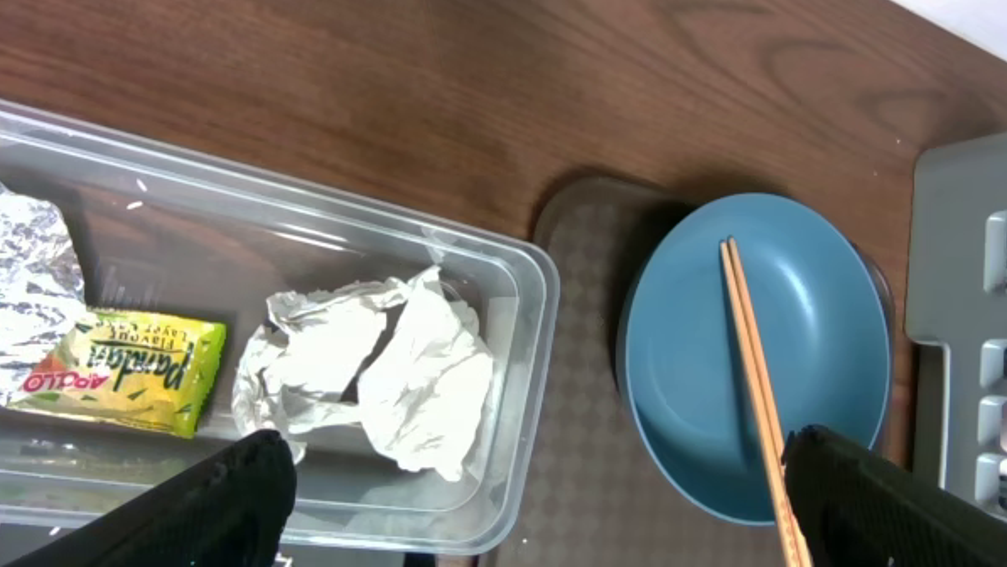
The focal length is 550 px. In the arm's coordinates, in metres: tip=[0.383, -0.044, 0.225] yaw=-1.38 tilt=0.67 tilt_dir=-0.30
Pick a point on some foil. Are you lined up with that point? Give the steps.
Foil: at (37, 287)
Where the gripper would land if lowered straight down: (396, 374)
Error right in the picture ≈ -0.160 m
Error up in the picture ≈ 0.041 m
Picture right, in the arm's axes = (cos(yaw), sin(yaw)) = (cos(-1.38), sin(-1.38)) = (0.190, -0.982)
Picture up, in the arm's axes = (-sin(yaw), cos(yaw)) = (0.982, 0.190)
Move = error right × picture right + error up × picture up = -0.160 × (0.190, -0.982) + 0.041 × (0.982, 0.190) = (0.010, 0.165) m
New position = tip + move = (0.383, -0.044) + (0.010, 0.165) = (0.393, 0.121) m
Distance to move = √(0.010² + 0.165²) = 0.165 m
Lined up (within 0.02 m)? 0.165 ≥ 0.02, so no
